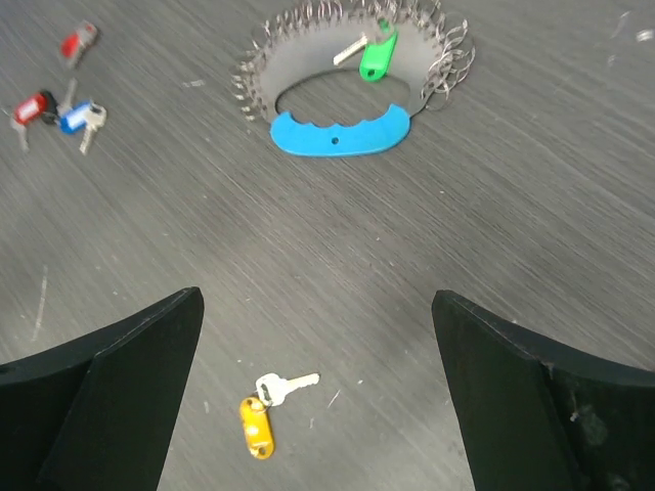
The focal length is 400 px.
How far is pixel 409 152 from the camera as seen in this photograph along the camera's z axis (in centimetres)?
30.6

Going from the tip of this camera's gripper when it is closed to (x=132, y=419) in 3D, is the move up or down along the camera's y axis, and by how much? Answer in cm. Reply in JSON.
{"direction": "down", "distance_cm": 2.3}

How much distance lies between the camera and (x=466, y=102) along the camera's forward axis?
296mm

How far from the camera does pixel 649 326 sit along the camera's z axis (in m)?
0.244

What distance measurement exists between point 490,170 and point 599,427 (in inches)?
9.87

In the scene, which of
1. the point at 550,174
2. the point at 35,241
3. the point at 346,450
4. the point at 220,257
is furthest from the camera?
the point at 35,241

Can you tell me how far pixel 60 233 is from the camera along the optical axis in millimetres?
418

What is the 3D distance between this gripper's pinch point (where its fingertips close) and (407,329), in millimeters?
162

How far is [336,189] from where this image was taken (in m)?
0.322

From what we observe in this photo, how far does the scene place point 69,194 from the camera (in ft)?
1.378

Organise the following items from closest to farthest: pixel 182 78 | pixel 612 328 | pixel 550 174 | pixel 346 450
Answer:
1. pixel 612 328
2. pixel 550 174
3. pixel 346 450
4. pixel 182 78

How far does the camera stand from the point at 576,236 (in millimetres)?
263

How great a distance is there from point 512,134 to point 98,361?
28.9 centimetres

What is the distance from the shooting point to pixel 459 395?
4.89 inches

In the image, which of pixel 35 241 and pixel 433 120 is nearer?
pixel 433 120

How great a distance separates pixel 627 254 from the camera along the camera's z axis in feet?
0.827

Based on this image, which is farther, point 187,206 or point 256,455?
point 187,206

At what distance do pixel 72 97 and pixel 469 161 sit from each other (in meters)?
0.417

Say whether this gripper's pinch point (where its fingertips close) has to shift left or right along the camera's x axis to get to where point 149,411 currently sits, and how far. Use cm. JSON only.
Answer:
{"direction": "left", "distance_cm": 4.4}

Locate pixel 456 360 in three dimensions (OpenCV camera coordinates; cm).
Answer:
(4.2, 3.5, 12.6)

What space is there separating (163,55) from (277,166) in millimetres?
181

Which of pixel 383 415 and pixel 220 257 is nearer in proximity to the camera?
pixel 383 415

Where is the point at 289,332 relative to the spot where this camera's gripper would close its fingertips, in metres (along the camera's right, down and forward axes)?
(-0.024, 0.049, 0.173)

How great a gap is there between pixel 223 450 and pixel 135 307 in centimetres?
15.3

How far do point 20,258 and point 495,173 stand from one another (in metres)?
0.480

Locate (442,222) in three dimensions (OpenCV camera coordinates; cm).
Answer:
(8.8, -2.0, 29.2)

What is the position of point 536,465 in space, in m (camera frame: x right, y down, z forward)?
(0.043, 0.043, 0.080)
